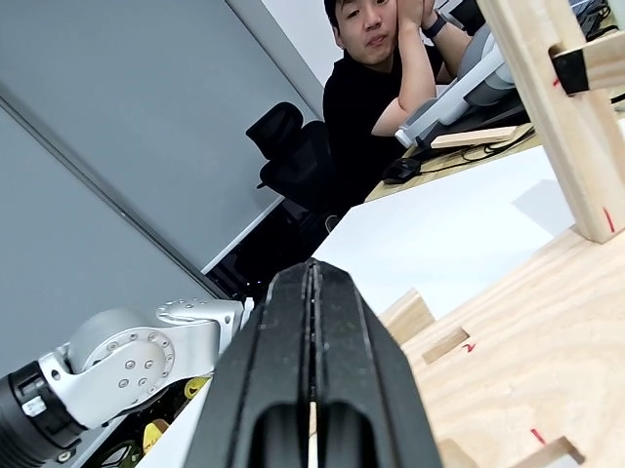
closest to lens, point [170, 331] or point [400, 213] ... point [170, 331]
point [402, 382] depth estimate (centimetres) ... 5.9
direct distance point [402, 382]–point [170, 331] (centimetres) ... 20.6
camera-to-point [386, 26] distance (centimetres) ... 75.6
